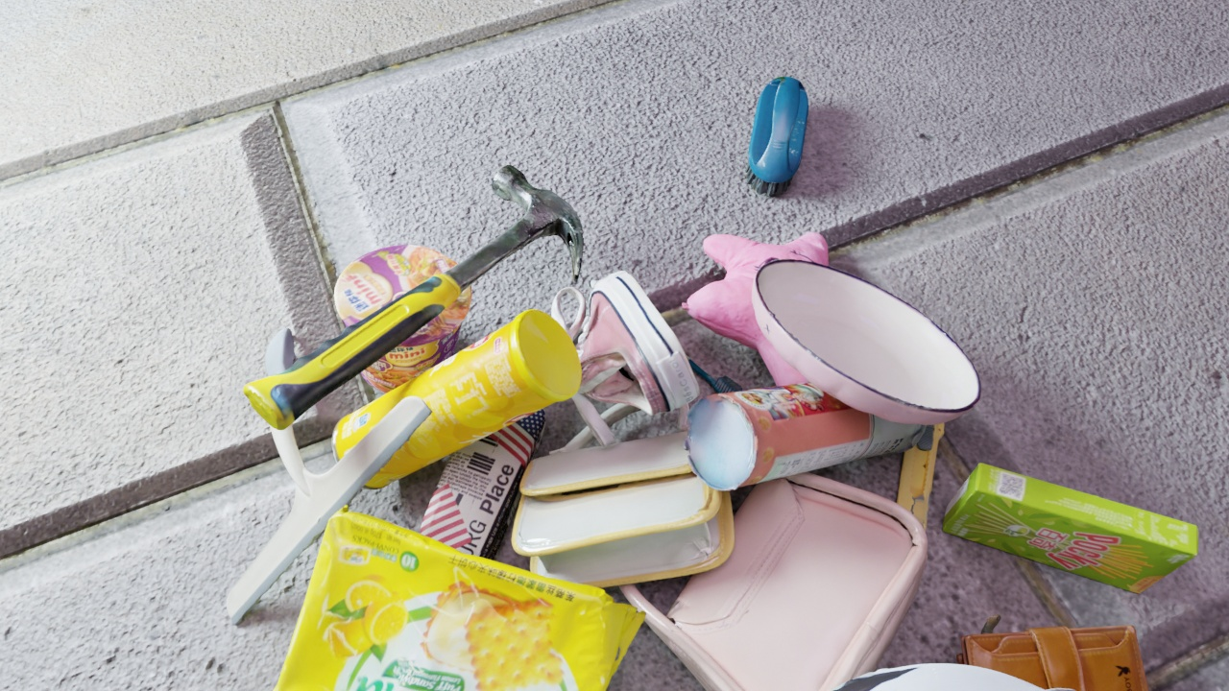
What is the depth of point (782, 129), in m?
0.89
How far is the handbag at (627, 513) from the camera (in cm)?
70.3
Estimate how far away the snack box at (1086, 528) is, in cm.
67.7
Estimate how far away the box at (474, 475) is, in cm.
73.7
